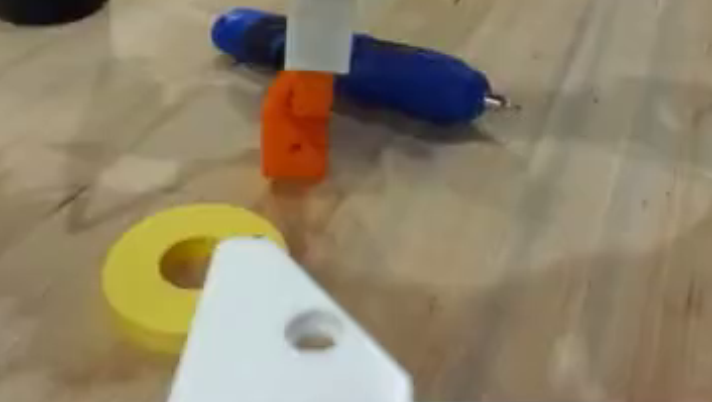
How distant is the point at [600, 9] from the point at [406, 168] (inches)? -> I'd say 12.7 in.
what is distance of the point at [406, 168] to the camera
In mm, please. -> That's 463 mm.
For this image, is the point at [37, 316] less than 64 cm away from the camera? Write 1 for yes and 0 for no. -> 1
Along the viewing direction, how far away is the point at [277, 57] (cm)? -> Approximately 52.0 cm.
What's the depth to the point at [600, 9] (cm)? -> Estimated at 66.5 cm.
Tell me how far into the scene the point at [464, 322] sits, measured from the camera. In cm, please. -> I'd say 36.9 cm.
